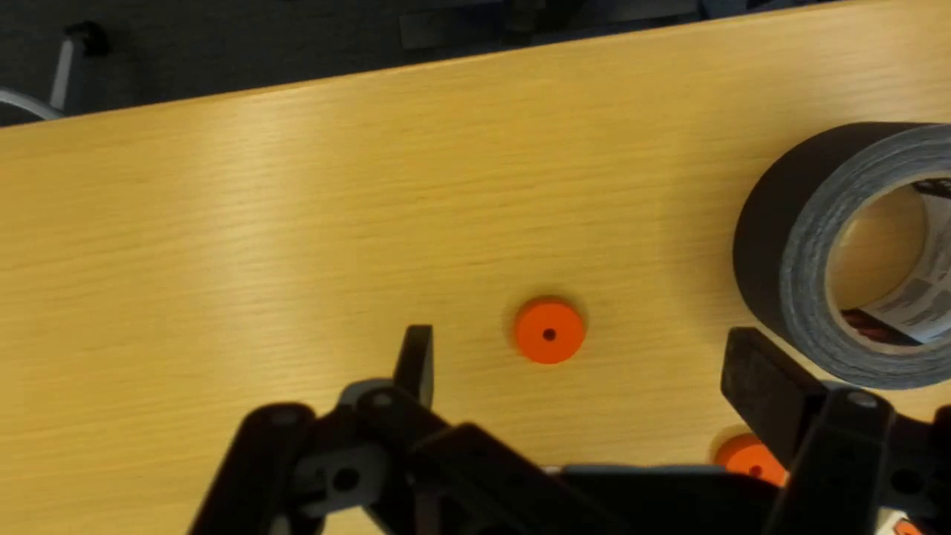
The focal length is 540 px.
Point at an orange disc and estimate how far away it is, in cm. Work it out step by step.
Position in the image: (550, 324)
Opposite edges: (515, 331), (585, 331)
Span in pixels = 585 − 515 = 70 px
Physical span ≈ 3.8 cm
Distance = focal length × physical span / span in pixels = 540 × 3.8 / 70 = 29.3 cm
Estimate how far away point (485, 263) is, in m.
0.292
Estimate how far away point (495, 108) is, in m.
0.270
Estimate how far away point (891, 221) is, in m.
0.283
